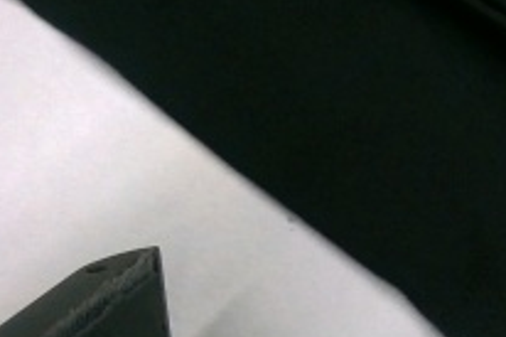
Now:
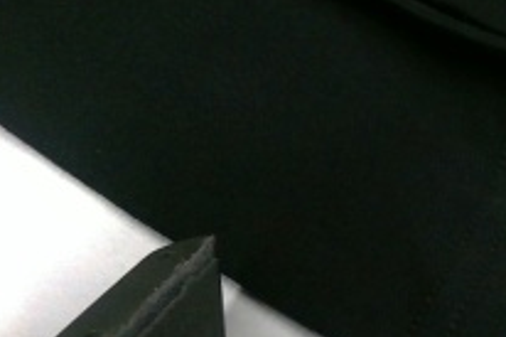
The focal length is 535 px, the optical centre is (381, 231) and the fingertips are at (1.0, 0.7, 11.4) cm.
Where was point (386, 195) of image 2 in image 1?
[453, 172]
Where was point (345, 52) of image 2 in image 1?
[421, 45]
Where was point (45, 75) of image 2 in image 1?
[157, 31]
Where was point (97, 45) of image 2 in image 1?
[203, 12]
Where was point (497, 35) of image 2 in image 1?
out of view
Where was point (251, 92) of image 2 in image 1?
[337, 69]
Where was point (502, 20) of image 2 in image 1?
out of view
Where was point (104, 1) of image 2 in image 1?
out of view
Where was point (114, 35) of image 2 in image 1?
[219, 6]
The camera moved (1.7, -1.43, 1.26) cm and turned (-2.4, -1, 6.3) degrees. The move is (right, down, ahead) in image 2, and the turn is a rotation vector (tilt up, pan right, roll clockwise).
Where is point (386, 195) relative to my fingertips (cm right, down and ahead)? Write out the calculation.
In image 1: (453, 172)
Lens distortion: small
Corrected for the turn = (453, 172) rotated by (2.4, 1, -6.3) degrees = (455, 141)
Parallax in x = 455 - 386 = 69 px
Pixels from centre = 455 - 381 = 74 px
Depth = (focal length * move right - pixels from centre * move ahead) / parallax = (535 * 1.7 - 74 * 1.26) / 69 = (909.5 - 93.24) / 69 = 816.26 / 69 = 11.8 cm
Right of the camera = (x - centre x) * depth / focal length = (386 - 381) * 11.8 / 535 = 0.1 cm
Down from the camera = (y - centre y) * depth / focal length = (195 - 231) * 11.8 / 535 = -0.8 cm
Offset = (right, down, depth) - fingertips = (0.1, -0.8, 11.8) - (1.0, 0.7, 11.4) = (-0.9, -1.5, 0.4) cm
Between the fingers? maybe
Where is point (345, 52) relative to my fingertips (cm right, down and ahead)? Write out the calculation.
In image 1: (421, 45)
Lens distortion: small
Corrected for the turn = (421, 45) rotated by (2.4, 1, -6.3) degrees = (409, 15)
Parallax in x = 409 - 345 = 64 px
Pixels from centre = 409 - 381 = 28 px
Depth = (focal length * move right - pixels from centre * move ahead) / parallax = (535 * 1.7 - 28 * 1.26) / 64 = (909.5 - 35.28) / 64 = 874.22 / 64 = 13.7 cm
Right of the camera = (x - centre x) * depth / focal length = (345 - 381) * 13.7 / 535 = -0.9 cm
Down from the camera = (y - centre y) * depth / focal length = (52 - 231) * 13.7 / 535 = -4.6 cm
Offset = (right, down, depth) - fingertips = (-0.9, -4.6, 13.7) - (1.0, 0.7, 11.4) = (-1.9, -5.3, 2.3) cm
Between the fingers? no
